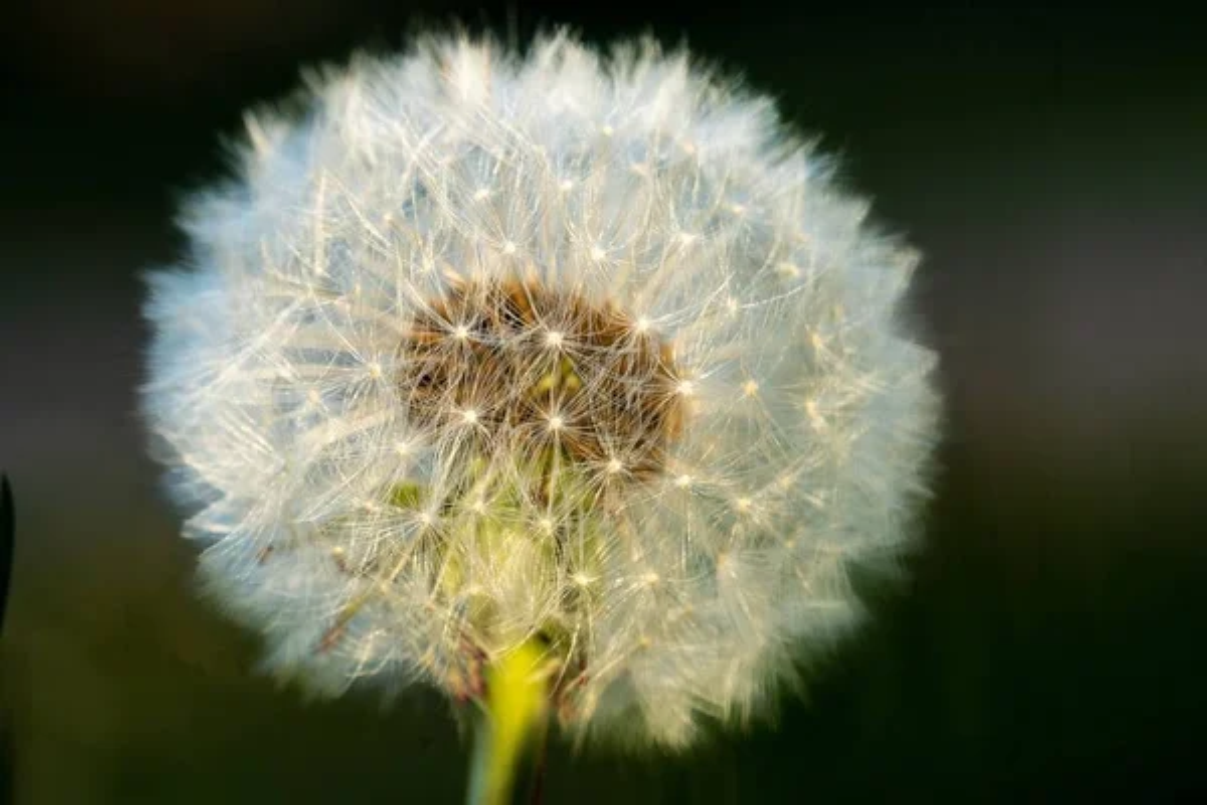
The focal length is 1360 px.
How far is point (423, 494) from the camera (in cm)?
7.7
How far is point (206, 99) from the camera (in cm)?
10.5
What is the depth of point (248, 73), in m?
0.106
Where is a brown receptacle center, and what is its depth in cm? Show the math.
Position in the image: (544, 375)
Endpoints: (405, 339), (682, 415)
Apparent size = √((682 − 405)² + (415 − 339)²) = 287 px
Actual size ≈ 1.6 cm
Distance = focal length × actual size / apparent size = 1360 × 1.6 / 287 = 7.6 cm
